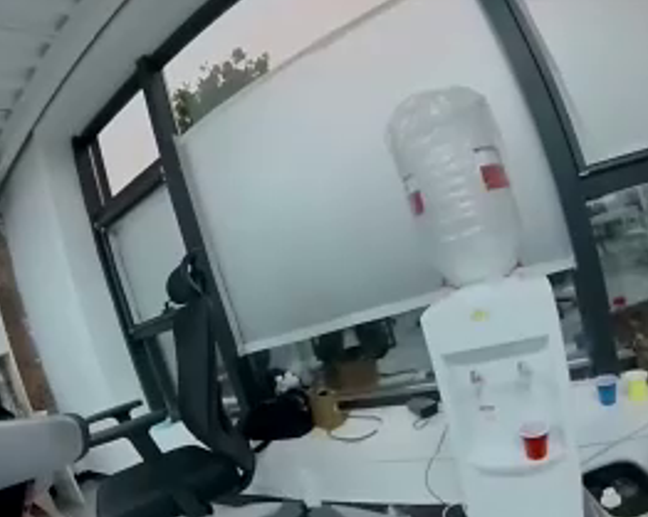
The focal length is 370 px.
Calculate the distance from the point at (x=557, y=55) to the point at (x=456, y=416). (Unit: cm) 122.3
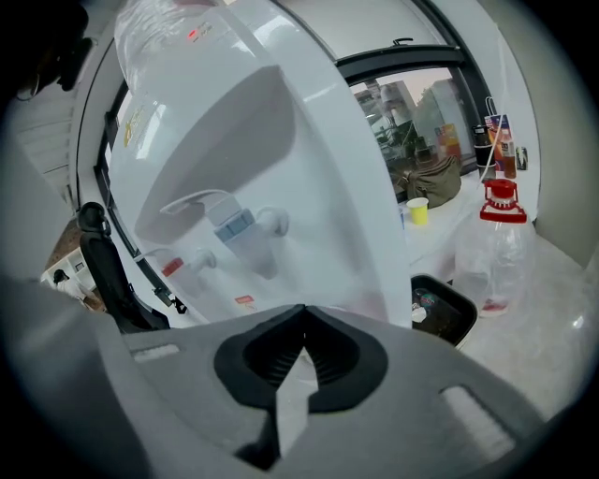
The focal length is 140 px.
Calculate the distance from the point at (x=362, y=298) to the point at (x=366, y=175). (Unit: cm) 12.0
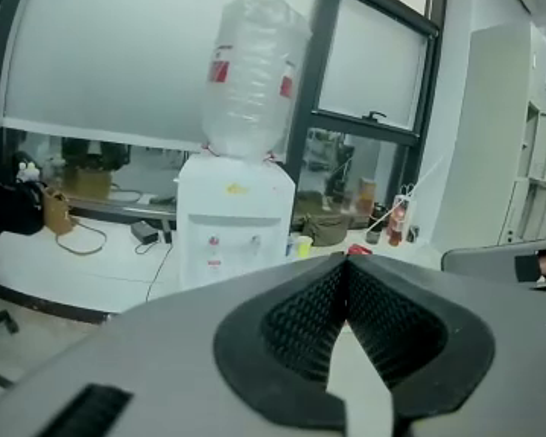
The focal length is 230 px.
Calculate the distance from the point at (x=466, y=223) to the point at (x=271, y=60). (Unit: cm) 132.2
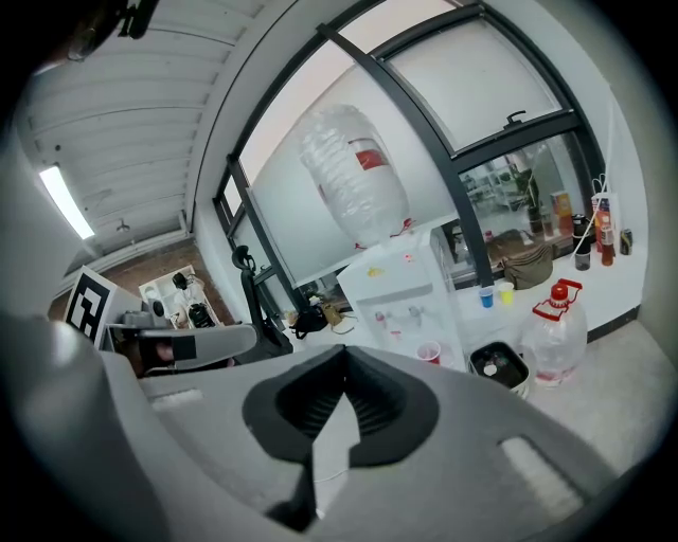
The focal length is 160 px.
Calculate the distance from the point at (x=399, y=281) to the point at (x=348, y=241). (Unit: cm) 79.2
